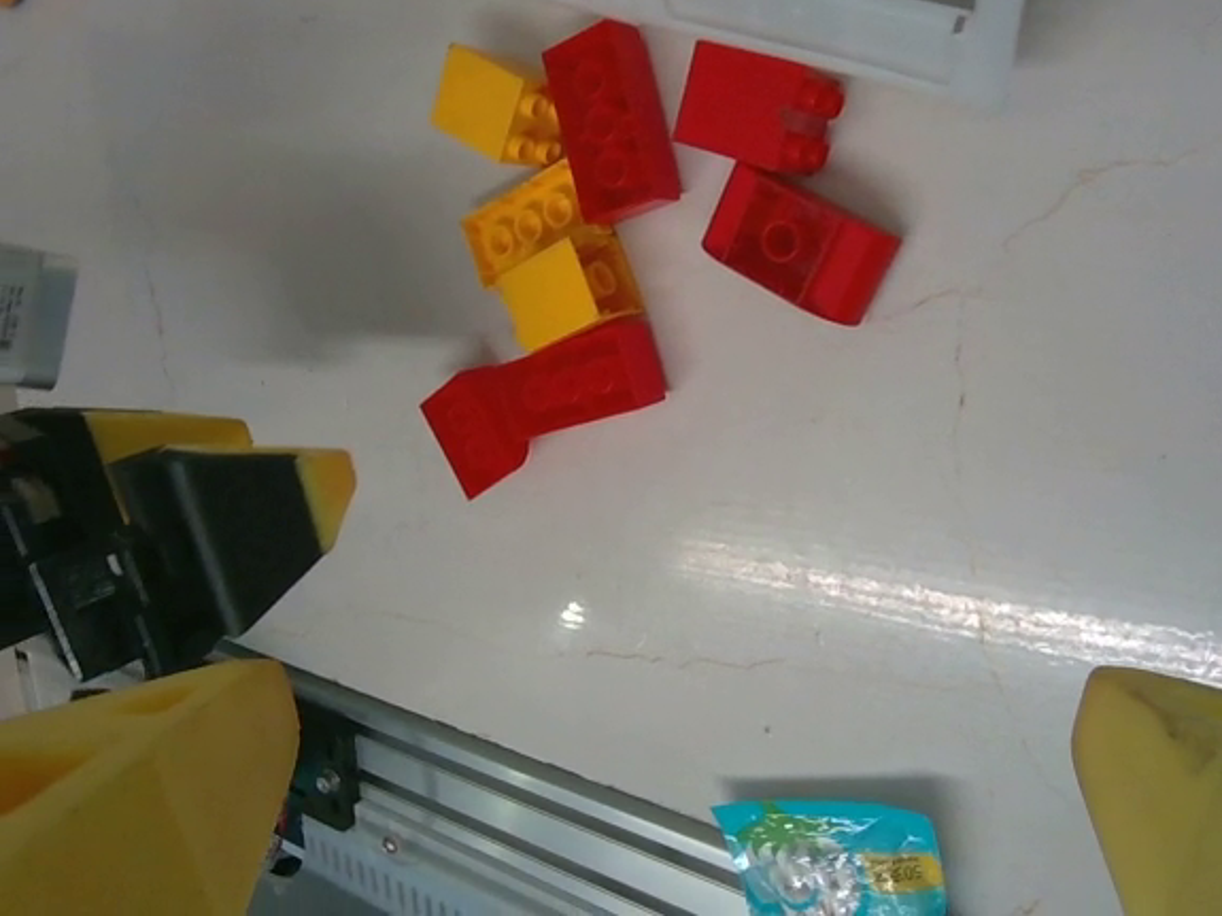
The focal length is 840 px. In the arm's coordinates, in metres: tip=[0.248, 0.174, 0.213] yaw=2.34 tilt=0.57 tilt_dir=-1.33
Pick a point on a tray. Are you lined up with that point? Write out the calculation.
Tray: pixel (827, 13)
Where the gripper would land: (990, 411)
Gap right in the picture ~ -0.043 m
Gap up in the picture ~ 0.114 m
Picture right, in the arm's axes = (cos(yaw), sin(yaw)) = (cos(2.34), sin(2.34)) = (-0.696, 0.718)
Picture up, in the arm's axes = (-sin(yaw), cos(yaw)) = (-0.718, -0.696)
Move = gap right * picture right + gap up * picture up = -0.043 * (-0.696, 0.718) + 0.114 * (-0.718, -0.696) = (-0.052, -0.110) m
Goal = tip + move = (0.248, 0.174) + (-0.052, -0.110) = (0.196, 0.064) m
Length of the move = sqrt((-0.052)**2 + (-0.110)**2) = 0.122 m
Lined up (within 0.02 m)? 0.122 >= 0.02, so no
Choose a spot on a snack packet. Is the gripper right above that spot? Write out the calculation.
Snack packet: pixel (827, 857)
Where the gripper would land: (990, 411)
Gap right in the picture ~ -0.043 m
Gap up in the picture ~ -0.174 m
Picture right, in the arm's axes = (cos(yaw), sin(yaw)) = (cos(2.34), sin(2.34)) = (-0.696, 0.718)
Picture up, in the arm's axes = (-sin(yaw), cos(yaw)) = (-0.718, -0.696)
Move = gap right * picture right + gap up * picture up = -0.043 * (-0.696, 0.718) + (-0.174) * (-0.718, -0.696) = (0.155, 0.090) m
Goal = tip + move = (0.248, 0.174) + (0.155, 0.090) = (0.403, 0.264) m
Length of the move = sqrt(0.155**2 + 0.090**2) = 0.179 m
Lined up (within 0.02 m)? 0.179 >= 0.02, so no
